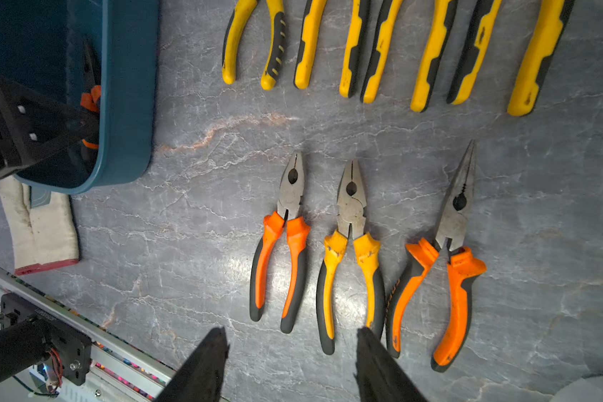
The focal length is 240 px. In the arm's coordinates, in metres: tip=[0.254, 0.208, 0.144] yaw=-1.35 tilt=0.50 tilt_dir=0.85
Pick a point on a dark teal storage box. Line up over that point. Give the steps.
Dark teal storage box: at (41, 28)
Spot straight below the gripper: (330, 262)
Offset right in the picture ≈ -0.317 m
Offset up in the picture ≈ 0.221 m
Picture right, in the arm's axes = (cos(yaw), sin(yaw)) = (cos(-1.35), sin(-1.35)) = (0.219, -0.976)
Picture up, in the arm's axes = (-sin(yaw), cos(yaw)) = (0.976, 0.219)
Move = offset right * picture right + offset up * picture up = -0.317 * (0.219, -0.976) + 0.221 * (0.976, 0.219) = (0.146, 0.358) m
New position = tip + move = (0.254, 0.208) + (0.146, 0.358) = (0.400, 0.566) m
Length of the move = sqrt(0.146^2 + 0.358^2) = 0.387 m
Lined up before the move (within 0.02 m)? 0.387 >= 0.02, so no
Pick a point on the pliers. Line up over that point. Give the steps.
Pliers: at (287, 216)
Spot straight below the gripper: (330, 262)
Offset right in the picture ≈ -0.041 m
Offset up in the picture ≈ 0.035 m
Picture right, in the arm's axes = (cos(yaw), sin(yaw)) = (cos(-1.35), sin(-1.35)) = (0.219, -0.976)
Picture up, in the arm's axes = (-sin(yaw), cos(yaw)) = (0.976, 0.219)
Move = offset right * picture right + offset up * picture up = -0.041 * (0.219, -0.976) + 0.035 * (0.976, 0.219) = (0.025, 0.048) m
New position = tip + move = (0.254, 0.208) + (0.025, 0.048) = (0.279, 0.256) m
Length of the move = sqrt(0.025^2 + 0.048^2) = 0.054 m
Lined up before the move (within 0.02 m)? 0.054 >= 0.02, so no
